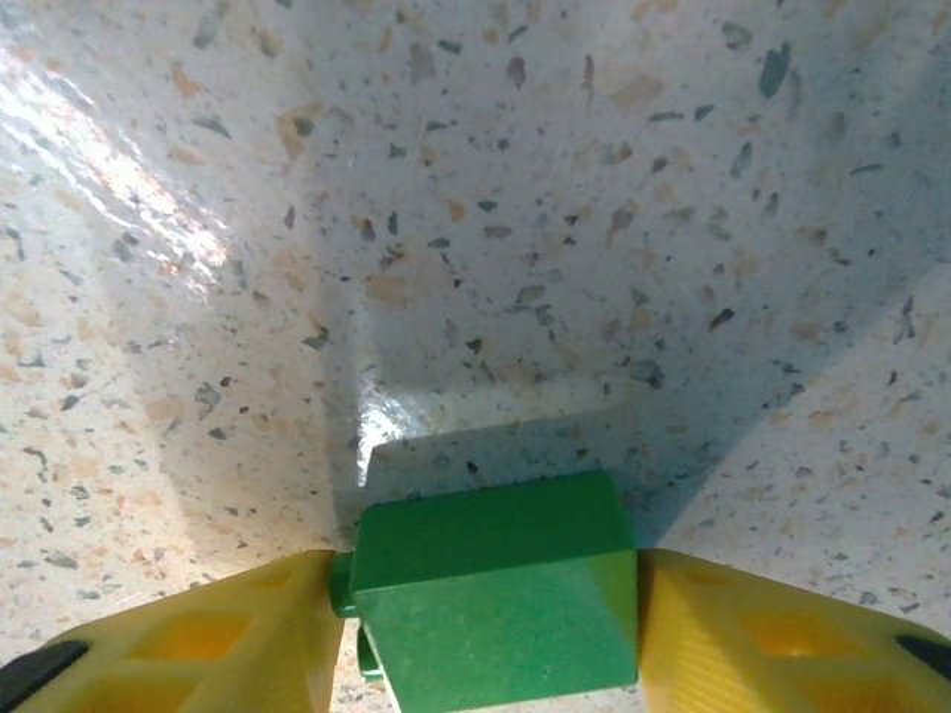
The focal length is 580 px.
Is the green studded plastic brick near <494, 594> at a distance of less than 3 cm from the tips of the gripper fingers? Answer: Yep
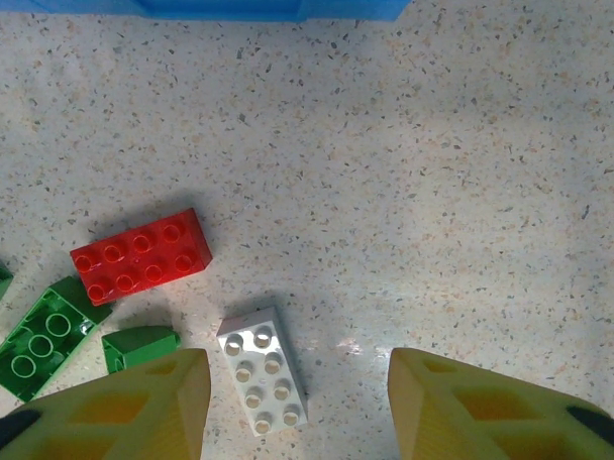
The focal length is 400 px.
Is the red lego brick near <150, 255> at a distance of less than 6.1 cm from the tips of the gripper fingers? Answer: Nope
